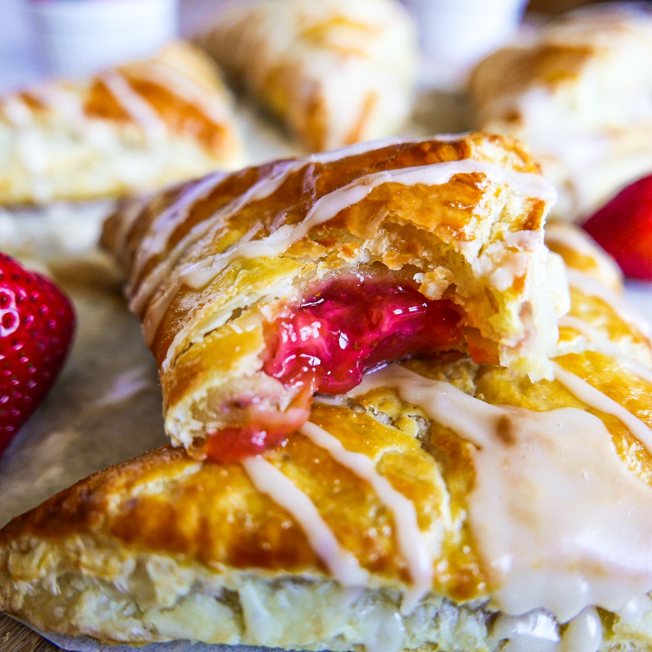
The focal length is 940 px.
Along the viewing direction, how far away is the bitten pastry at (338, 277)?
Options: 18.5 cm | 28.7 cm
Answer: 18.5 cm
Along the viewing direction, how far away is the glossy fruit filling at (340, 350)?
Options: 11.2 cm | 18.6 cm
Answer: 18.6 cm
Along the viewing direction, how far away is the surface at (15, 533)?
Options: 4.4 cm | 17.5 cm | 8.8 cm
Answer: 17.5 cm
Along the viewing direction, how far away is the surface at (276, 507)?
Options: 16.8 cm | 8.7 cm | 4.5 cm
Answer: 16.8 cm
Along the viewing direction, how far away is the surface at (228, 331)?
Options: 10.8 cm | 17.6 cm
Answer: 17.6 cm
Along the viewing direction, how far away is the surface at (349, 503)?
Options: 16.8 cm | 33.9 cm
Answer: 16.8 cm
